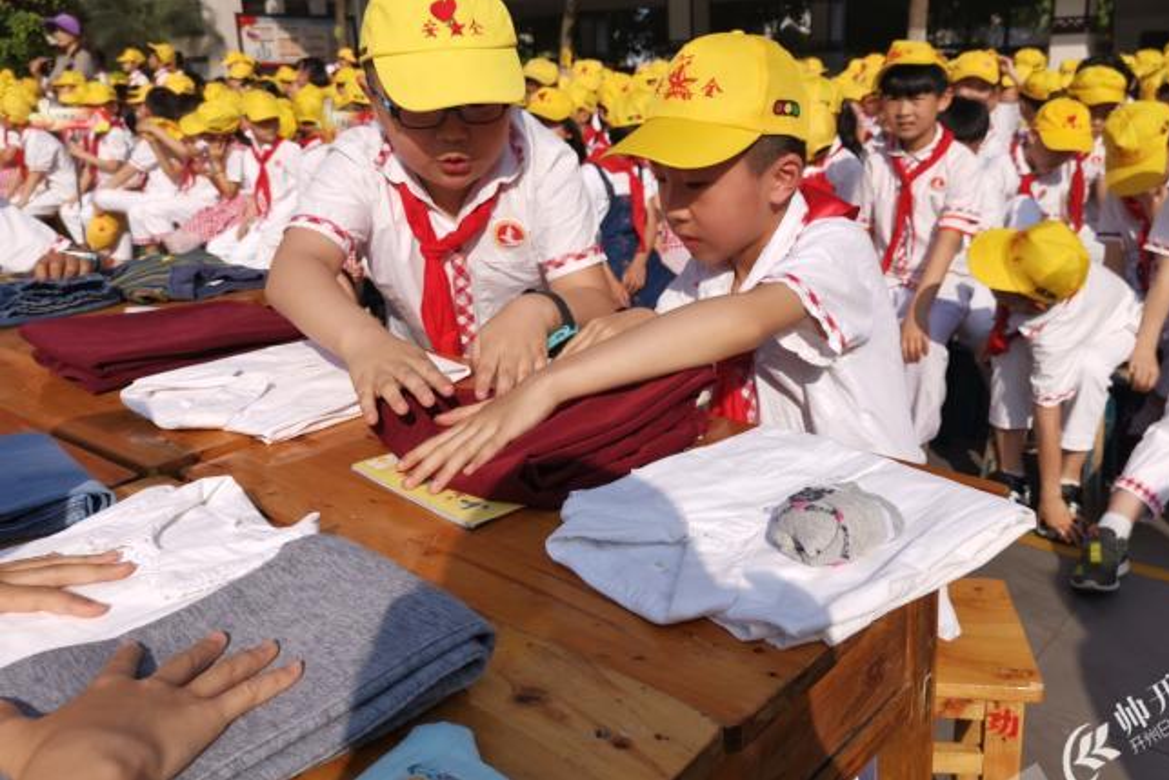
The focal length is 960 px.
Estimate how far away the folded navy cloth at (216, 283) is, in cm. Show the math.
Edges: (167, 282), (265, 276)
True size ≈ 29.4 cm
Size in the image = √((265 - 167)² + (282 - 276)²) = 98 px
Distance = focal length · true size / size in the image = 960 · 29.4 / 98 = 288.0 cm
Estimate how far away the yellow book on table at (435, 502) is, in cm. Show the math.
Edges: (357, 462), (497, 519)
True size ≈ 21.6 cm
Size in the image = √((497 - 357)² + (519 - 462)²) = 151 px
Distance = focal length · true size / size in the image = 960 · 21.6 / 151 = 137.3 cm
